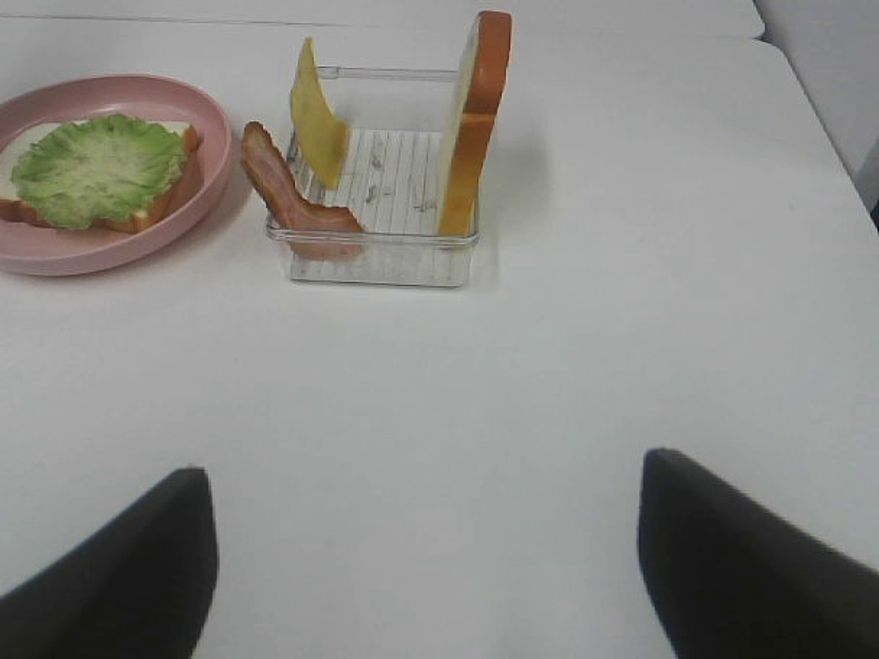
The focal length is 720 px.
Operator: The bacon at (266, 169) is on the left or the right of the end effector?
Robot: Left
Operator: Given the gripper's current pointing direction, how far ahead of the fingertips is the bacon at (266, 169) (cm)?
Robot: 34.2 centimeters
